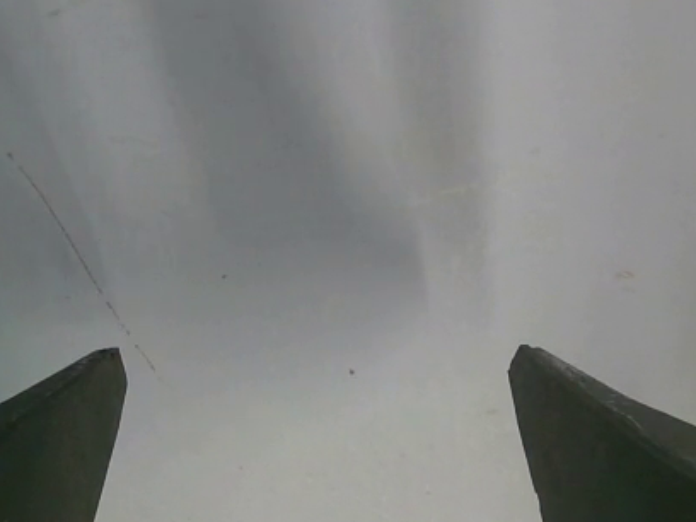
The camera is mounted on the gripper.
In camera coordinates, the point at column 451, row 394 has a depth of 196 mm.
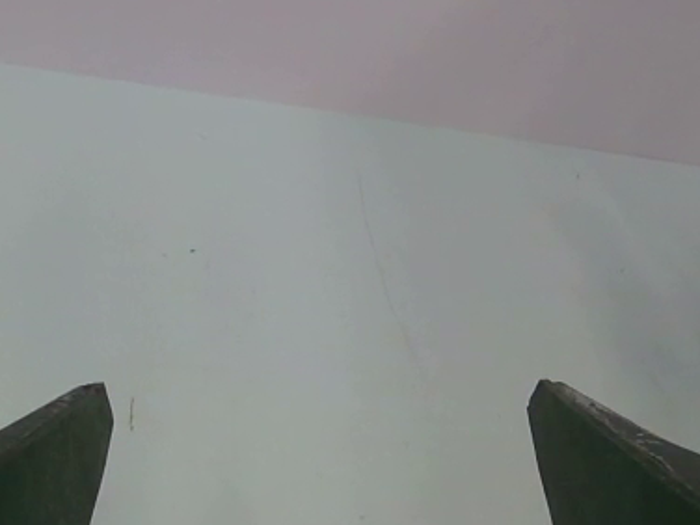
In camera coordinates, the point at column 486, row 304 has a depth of 598 mm.
